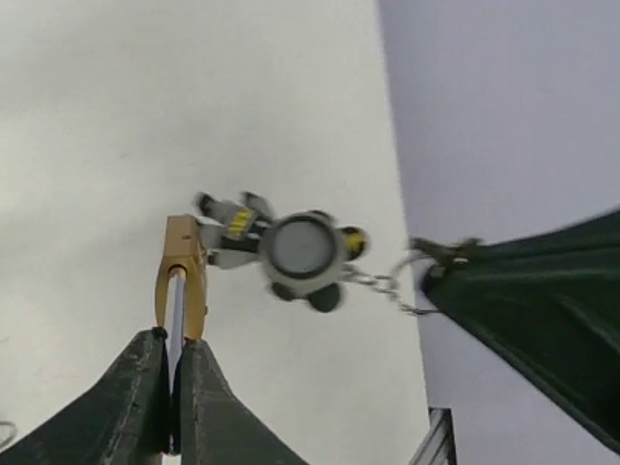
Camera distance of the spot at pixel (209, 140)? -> about 44.7cm
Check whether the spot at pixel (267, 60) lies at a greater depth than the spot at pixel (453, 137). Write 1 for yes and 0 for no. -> 0
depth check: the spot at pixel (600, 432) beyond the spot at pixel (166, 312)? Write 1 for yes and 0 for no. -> 1
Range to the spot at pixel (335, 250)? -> about 20.5cm
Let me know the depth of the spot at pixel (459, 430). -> about 87.3cm
